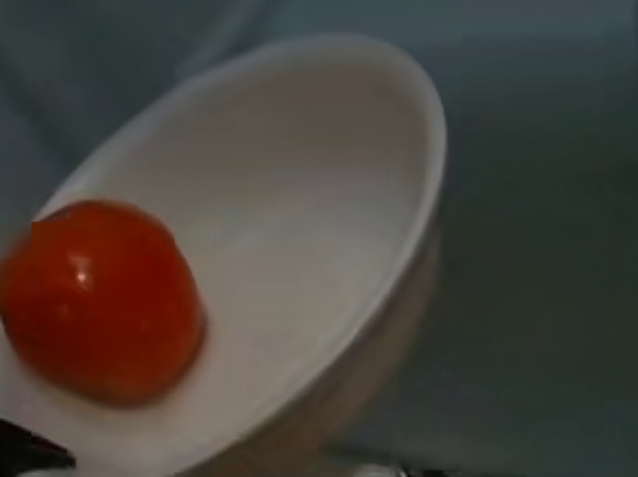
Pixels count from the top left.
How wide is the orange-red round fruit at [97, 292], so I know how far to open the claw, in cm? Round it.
That'd be about 5 cm.
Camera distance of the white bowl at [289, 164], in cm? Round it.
I'd say 28 cm.
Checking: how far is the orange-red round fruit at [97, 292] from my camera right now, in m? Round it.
Close to 0.24 m.
